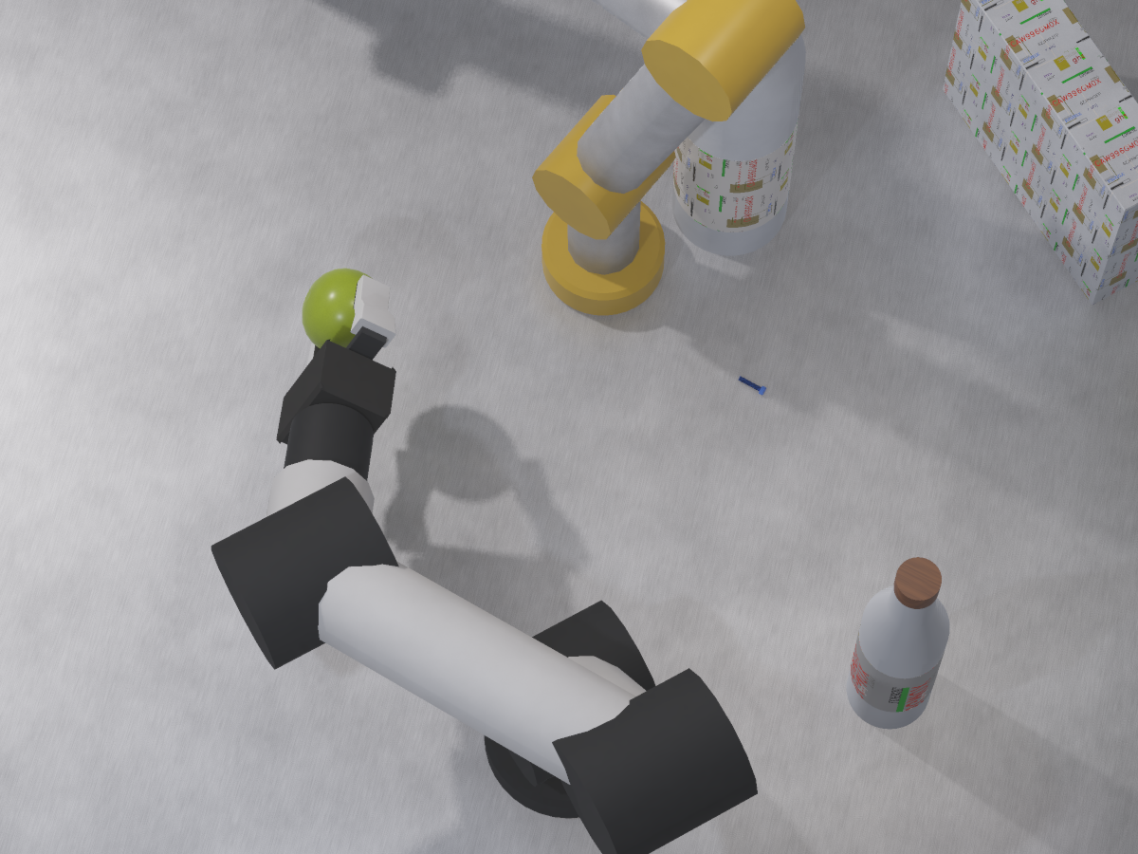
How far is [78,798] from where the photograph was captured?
7.425 feet

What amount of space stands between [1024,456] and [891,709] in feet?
0.79

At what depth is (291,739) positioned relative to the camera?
2.28 m

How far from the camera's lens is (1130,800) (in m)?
2.26

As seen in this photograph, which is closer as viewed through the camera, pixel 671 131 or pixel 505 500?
pixel 671 131

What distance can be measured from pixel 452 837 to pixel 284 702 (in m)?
0.16

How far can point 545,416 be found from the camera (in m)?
2.38

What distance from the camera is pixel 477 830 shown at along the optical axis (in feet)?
7.39

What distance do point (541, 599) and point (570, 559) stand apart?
3.7 centimetres

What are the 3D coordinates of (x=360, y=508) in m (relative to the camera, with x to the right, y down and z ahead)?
(-0.135, 0.053, 2.071)

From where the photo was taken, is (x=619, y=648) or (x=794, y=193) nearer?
(x=619, y=648)

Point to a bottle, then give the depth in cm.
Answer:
(899, 647), 213.8 cm

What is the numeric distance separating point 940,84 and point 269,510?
2.256ft

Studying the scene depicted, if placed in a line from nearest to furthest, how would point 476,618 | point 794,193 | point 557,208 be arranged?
point 476,618 < point 557,208 < point 794,193

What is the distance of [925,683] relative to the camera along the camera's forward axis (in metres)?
2.20

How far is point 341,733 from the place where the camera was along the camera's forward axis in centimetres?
228.1

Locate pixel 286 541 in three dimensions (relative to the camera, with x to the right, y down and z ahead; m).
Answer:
(-0.182, 0.074, 2.062)

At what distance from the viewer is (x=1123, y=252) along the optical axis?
233.9 cm
